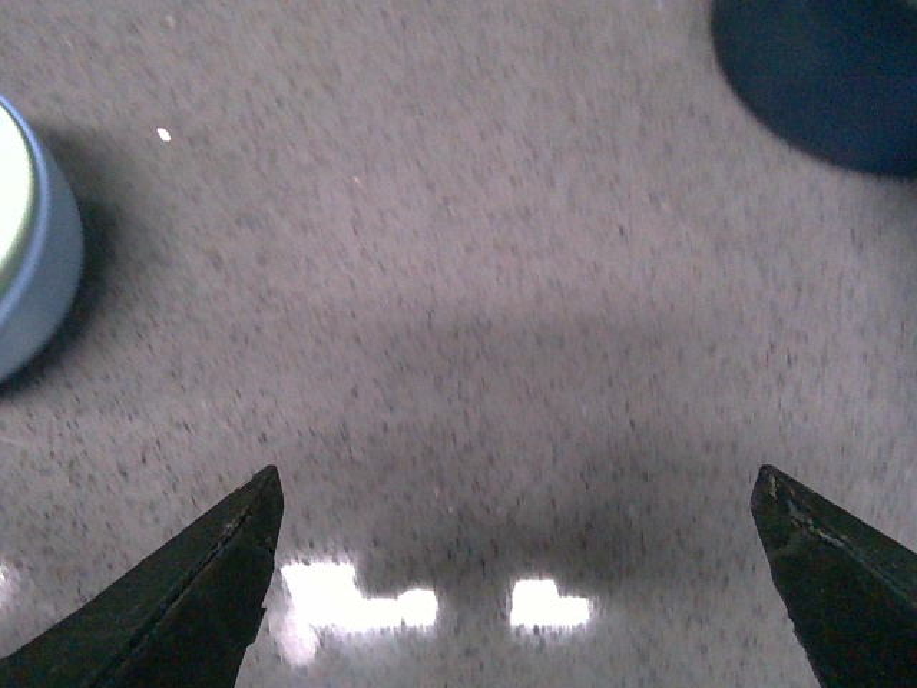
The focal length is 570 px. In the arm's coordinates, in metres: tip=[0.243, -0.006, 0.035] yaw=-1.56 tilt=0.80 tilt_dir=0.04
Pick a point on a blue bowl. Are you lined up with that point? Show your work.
Blue bowl: pixel (33, 273)
Where the gripper would land if lowered vertically: (486, 498)
Offset right in the image ≈ -0.150 m
Offset up in the image ≈ 0.068 m
Image right, in the arm's axes = (cos(yaw), sin(yaw)) = (cos(-1.56), sin(-1.56)) = (0.011, -1.000)
Image up, in the arm's axes = (-sin(yaw), cos(yaw)) = (1.000, 0.011)
Move = offset right * image right + offset up * image up = -0.150 * (0.011, -1.000) + 0.068 * (1.000, 0.011) = (0.066, 0.151) m
New position = tip + move = (0.243, -0.006) + (0.066, 0.151) = (0.309, 0.145) m
Length of the move = sqrt(0.066^2 + 0.151^2) = 0.165 m
Lined up (within 0.02 m)? 0.165 >= 0.02, so no
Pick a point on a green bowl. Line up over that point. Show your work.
Green bowl: pixel (10, 195)
Where the gripper would land if lowered vertically: (486, 498)
Offset right in the image ≈ -0.156 m
Offset up in the image ≈ 0.090 m
Image right, in the arm's axes = (cos(yaw), sin(yaw)) = (cos(-1.56), sin(-1.56)) = (0.011, -1.000)
Image up, in the arm's axes = (-sin(yaw), cos(yaw)) = (1.000, 0.011)
Move = offset right * image right + offset up * image up = -0.156 * (0.011, -1.000) + 0.090 * (1.000, 0.011) = (0.088, 0.157) m
New position = tip + move = (0.243, -0.006) + (0.088, 0.157) = (0.331, 0.151) m
Length of the move = sqrt(0.088^2 + 0.157^2) = 0.180 m
Lined up already (within 0.02 m)? 0.180 >= 0.02, so no
